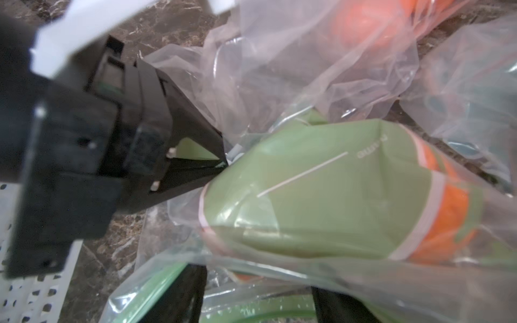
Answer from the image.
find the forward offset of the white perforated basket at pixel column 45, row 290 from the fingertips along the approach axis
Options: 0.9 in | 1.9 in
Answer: 0.9 in
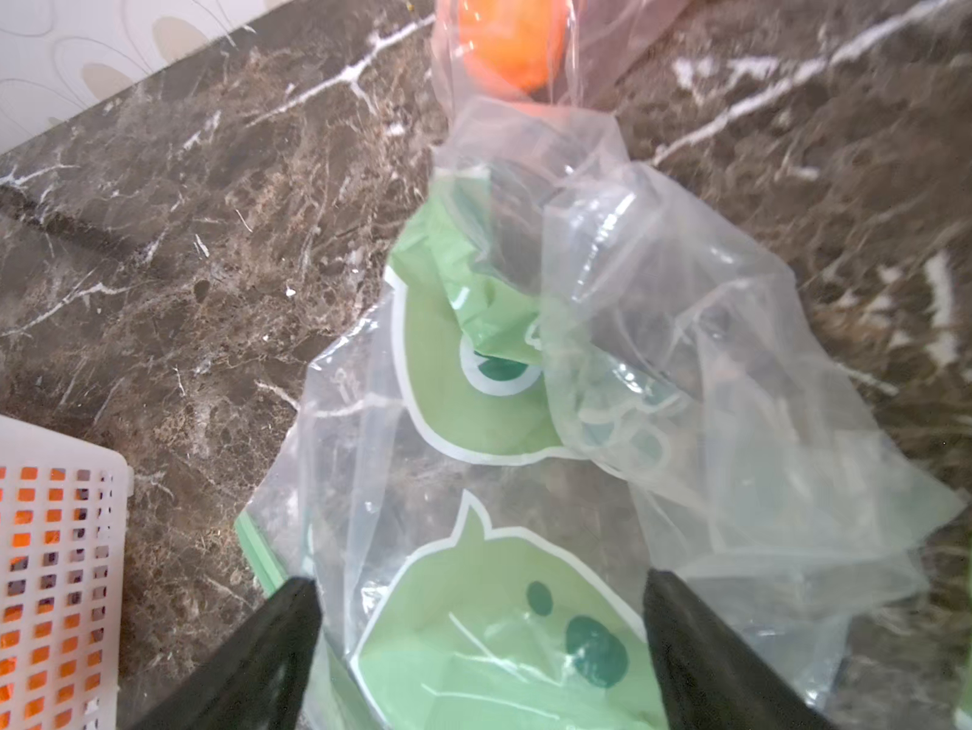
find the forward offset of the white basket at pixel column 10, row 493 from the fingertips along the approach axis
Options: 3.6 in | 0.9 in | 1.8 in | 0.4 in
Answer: 3.6 in
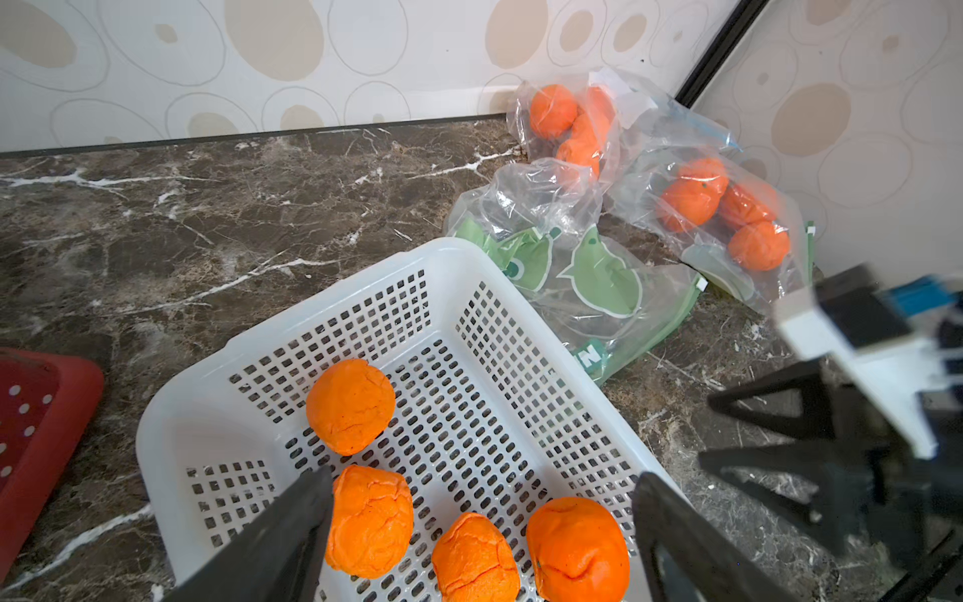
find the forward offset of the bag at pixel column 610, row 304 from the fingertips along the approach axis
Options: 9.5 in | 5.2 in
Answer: 9.5 in
